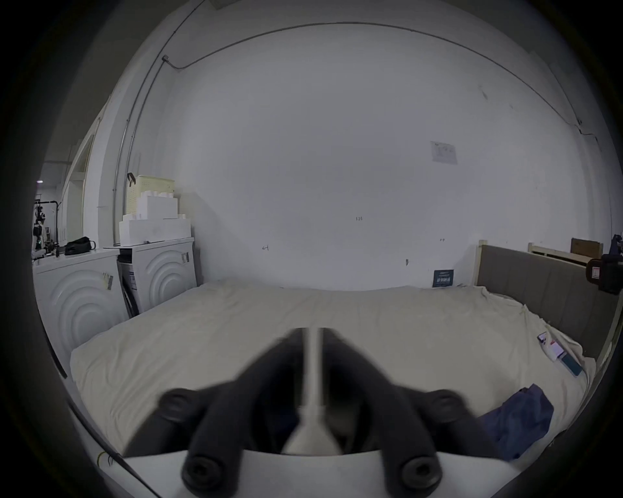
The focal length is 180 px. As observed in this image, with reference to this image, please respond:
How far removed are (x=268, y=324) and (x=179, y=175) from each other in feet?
5.247

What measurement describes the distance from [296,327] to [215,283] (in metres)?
0.820

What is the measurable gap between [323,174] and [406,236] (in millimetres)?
684

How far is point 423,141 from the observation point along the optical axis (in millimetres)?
1003

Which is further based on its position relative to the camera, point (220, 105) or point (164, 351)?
point (220, 105)

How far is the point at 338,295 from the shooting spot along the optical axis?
1056 millimetres

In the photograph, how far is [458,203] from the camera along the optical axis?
3.343 feet

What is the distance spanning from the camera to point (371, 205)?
3.714 feet

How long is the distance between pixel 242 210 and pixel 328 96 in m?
1.088

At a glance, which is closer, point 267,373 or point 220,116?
point 267,373

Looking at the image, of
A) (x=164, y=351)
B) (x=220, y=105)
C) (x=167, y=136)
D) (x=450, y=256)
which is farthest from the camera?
(x=167, y=136)

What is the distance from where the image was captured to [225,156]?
1.245 m

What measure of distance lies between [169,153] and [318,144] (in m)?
1.551

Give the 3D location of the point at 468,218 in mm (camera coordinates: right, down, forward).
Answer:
(1142, -227, 1016)

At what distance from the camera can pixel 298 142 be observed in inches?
45.17

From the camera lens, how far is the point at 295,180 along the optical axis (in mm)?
1187

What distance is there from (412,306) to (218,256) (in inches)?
55.04

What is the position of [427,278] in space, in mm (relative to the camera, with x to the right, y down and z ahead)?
(815, 205, 1123)

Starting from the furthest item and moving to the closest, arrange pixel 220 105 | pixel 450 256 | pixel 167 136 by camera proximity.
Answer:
pixel 167 136
pixel 220 105
pixel 450 256

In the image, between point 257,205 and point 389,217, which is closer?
point 389,217

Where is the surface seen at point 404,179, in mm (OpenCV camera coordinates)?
(620, -472, 1071)

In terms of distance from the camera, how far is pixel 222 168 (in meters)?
1.263

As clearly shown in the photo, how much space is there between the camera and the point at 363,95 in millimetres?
1016
